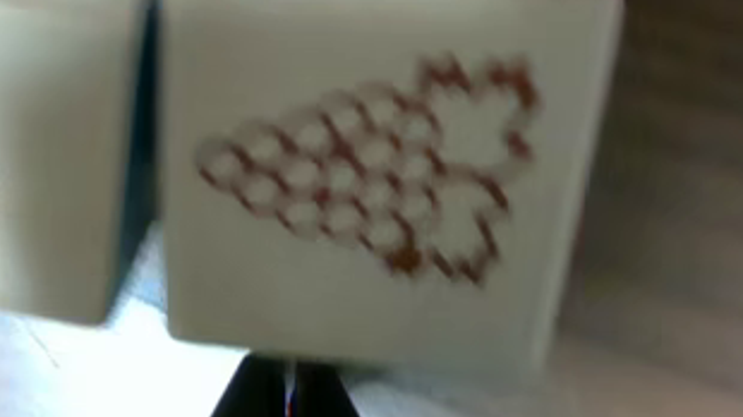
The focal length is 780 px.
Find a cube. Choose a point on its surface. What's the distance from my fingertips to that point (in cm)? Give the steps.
Where the fingertips would meet: at (269, 416), depth ≈ 9.5 cm
Cube: at (391, 37), depth ≈ 5.0 cm
Forward = object depth − fingertip depth = 5.0 − 9.5 = -4.5 cm
Right of the fingertips ≈ 0.8 cm
Down from the fingertips ≈ -4.1 cm
Straight-line distance = √(forward² + right² + down²) = √((-4.5)² + 0.8² + (-4.1)²) = 6.1 cm
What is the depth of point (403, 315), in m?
0.058
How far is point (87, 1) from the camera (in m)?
0.050
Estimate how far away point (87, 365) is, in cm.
10.1
